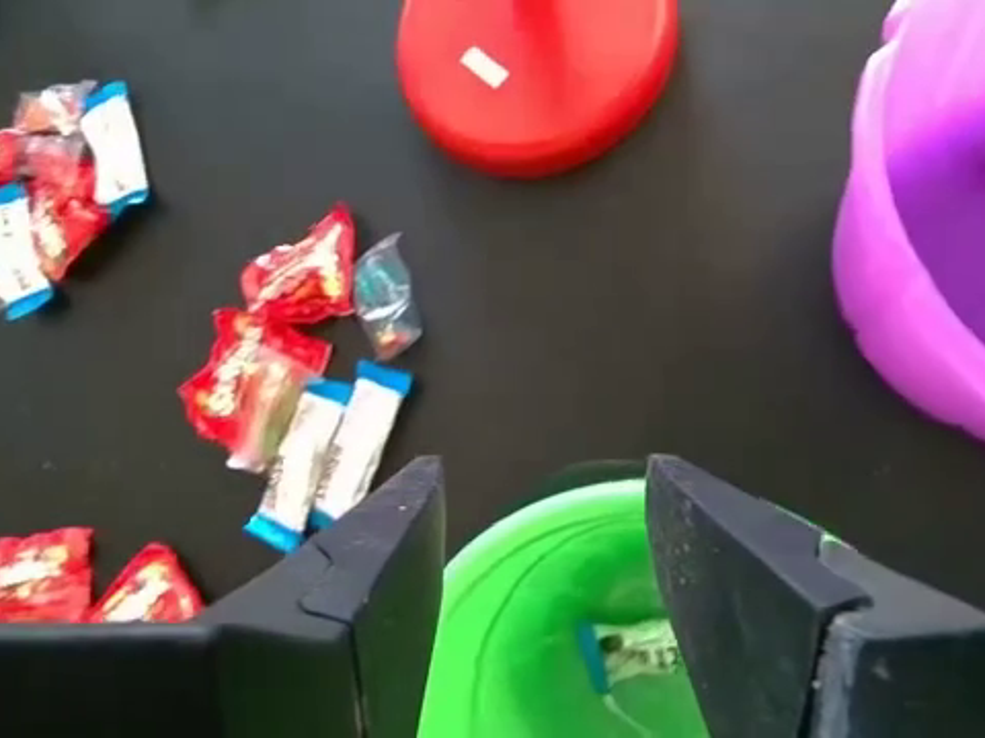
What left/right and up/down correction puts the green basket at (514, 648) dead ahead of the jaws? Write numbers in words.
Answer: Zero centimetres to the left, fifteen centimetres down.
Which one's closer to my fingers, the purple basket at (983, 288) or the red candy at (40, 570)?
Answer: The purple basket.
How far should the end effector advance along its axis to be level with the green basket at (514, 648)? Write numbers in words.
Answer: Thirteen centimetres.
